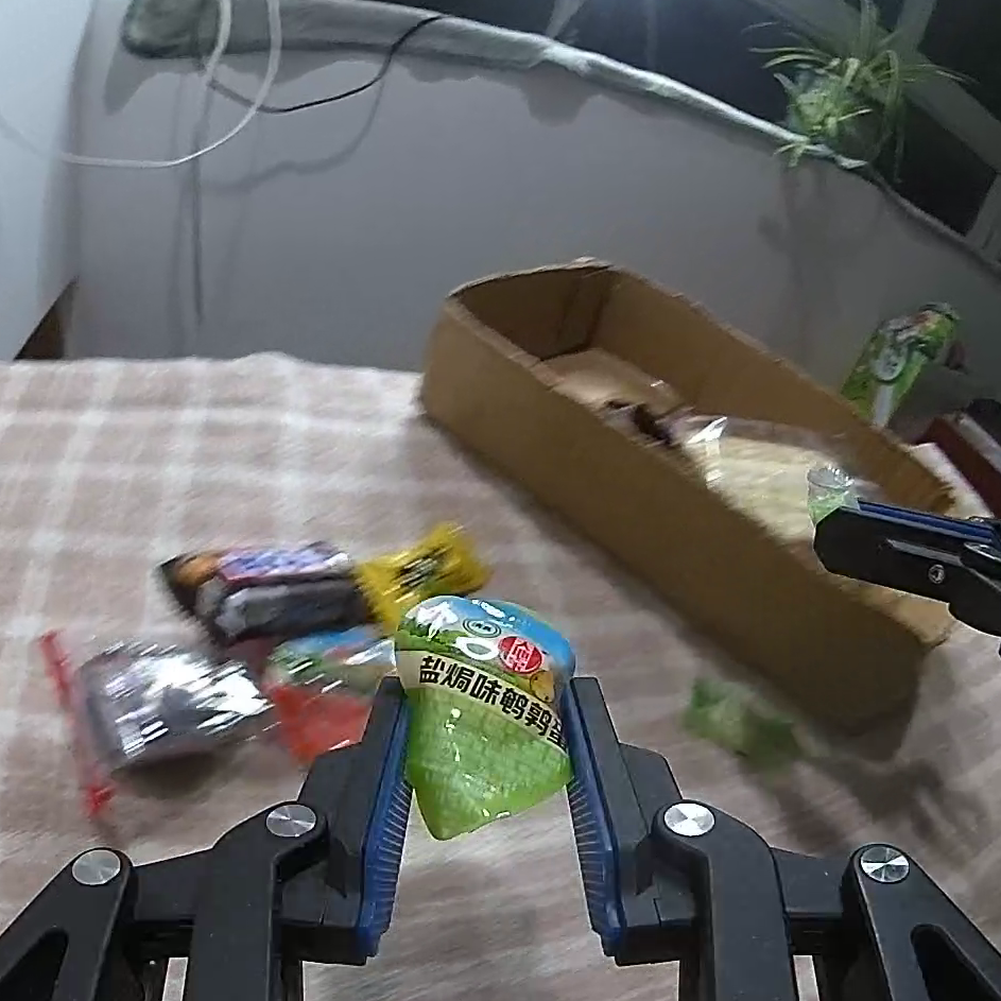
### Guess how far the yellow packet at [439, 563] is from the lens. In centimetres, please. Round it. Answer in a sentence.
The distance between the lens and the yellow packet at [439, 563] is 24 cm.

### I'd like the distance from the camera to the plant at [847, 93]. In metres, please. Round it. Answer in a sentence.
The depth of the plant at [847, 93] is 0.56 m.

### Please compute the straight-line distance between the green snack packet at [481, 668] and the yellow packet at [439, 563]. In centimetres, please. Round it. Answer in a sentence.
Taking depth into account, the green snack packet at [481, 668] and the yellow packet at [439, 563] are 13 cm apart.

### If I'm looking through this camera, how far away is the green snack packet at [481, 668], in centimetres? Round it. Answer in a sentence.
The range from the camera to the green snack packet at [481, 668] is 11 cm.

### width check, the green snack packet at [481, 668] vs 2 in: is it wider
no

